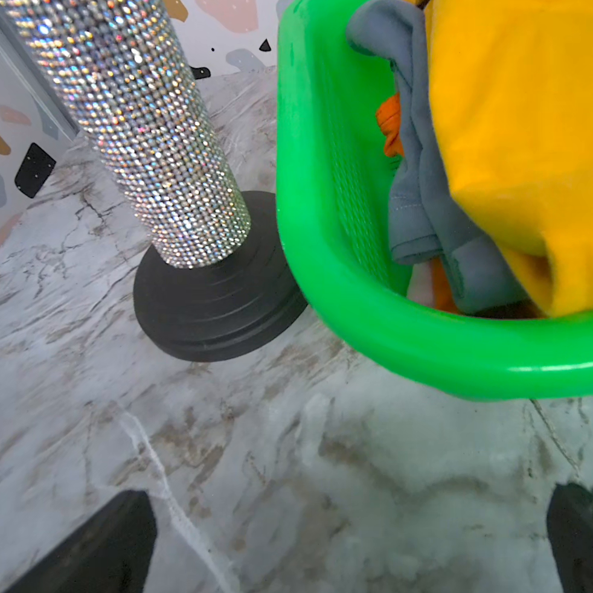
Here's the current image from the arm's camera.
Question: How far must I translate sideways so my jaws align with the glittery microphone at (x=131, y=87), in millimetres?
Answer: The sideways correction needed to align the end effector with the glittery microphone at (x=131, y=87) is 61 mm to the left.

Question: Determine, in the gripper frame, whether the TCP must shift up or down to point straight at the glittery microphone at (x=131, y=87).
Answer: In the gripper frame, pointing straight at the glittery microphone at (x=131, y=87) requires the gripper to move up.

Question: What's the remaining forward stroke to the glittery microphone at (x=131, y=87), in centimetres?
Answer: The along-axis distance from the fingertips to the glittery microphone at (x=131, y=87) works out to 5.9 cm.

